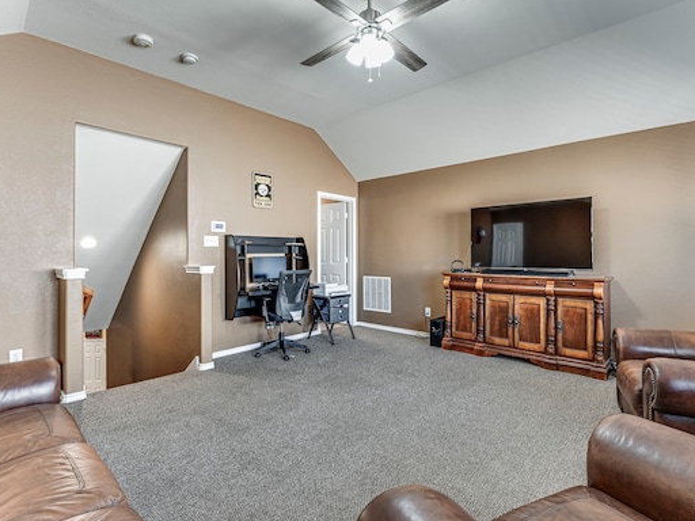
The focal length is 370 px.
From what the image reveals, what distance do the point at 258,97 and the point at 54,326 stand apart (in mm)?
3048

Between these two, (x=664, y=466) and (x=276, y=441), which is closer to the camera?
(x=664, y=466)

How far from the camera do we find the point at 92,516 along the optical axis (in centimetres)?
99

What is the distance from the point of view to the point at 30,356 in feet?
10.2

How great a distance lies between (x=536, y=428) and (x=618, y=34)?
10.2ft

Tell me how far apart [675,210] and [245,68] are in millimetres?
4335

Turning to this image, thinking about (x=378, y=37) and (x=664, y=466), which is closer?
(x=664, y=466)

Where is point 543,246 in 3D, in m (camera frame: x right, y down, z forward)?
(2.14, -0.16, 4.05)

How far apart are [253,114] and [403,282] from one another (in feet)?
10.0

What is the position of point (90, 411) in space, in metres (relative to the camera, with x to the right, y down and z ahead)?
(-1.93, 1.14, 2.83)

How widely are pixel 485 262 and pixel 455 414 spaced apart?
2279 mm

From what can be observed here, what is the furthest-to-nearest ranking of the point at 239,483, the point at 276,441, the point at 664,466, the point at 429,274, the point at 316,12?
1. the point at 429,274
2. the point at 316,12
3. the point at 276,441
4. the point at 239,483
5. the point at 664,466

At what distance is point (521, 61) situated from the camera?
3466 millimetres

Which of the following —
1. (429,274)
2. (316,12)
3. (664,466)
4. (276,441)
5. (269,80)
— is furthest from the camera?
(429,274)

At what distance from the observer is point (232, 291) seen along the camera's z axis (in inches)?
170

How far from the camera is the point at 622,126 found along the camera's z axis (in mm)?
3685

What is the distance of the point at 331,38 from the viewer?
318 cm

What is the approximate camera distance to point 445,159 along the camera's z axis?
4980 millimetres

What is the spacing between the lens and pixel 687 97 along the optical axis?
10.6 feet

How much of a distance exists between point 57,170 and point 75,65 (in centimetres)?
95

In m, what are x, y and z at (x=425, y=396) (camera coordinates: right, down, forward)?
(0.64, 1.11, 3.04)

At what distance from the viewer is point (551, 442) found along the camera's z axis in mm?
2281

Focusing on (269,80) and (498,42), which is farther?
(269,80)
